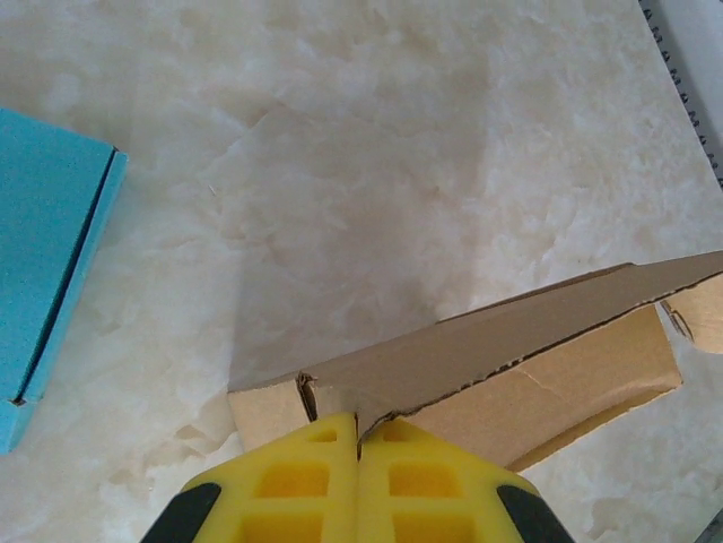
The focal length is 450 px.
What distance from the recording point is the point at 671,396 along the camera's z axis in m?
0.402

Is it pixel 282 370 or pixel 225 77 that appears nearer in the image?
pixel 282 370

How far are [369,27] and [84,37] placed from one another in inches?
7.82

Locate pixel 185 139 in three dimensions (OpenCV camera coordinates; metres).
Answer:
(-0.103, -0.083, 0.271)

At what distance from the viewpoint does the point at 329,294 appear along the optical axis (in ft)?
0.950

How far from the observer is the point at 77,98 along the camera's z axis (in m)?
0.250

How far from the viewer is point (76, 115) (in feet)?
0.816

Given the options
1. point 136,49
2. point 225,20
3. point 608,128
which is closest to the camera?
point 136,49

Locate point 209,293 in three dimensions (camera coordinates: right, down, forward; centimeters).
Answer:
(-8.4, 1.1, 26.0)

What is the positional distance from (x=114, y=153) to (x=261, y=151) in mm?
90

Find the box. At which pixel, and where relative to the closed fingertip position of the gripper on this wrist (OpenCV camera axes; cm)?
[542, 373], offset (6.2, -0.1, 5.4)

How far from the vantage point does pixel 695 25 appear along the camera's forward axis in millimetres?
536

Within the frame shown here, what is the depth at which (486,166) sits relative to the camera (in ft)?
1.197

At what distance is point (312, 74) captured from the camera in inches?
12.43

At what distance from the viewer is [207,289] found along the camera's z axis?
0.260m

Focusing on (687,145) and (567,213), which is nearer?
(567,213)

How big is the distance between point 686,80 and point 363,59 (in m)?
0.477

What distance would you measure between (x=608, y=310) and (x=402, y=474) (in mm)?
80
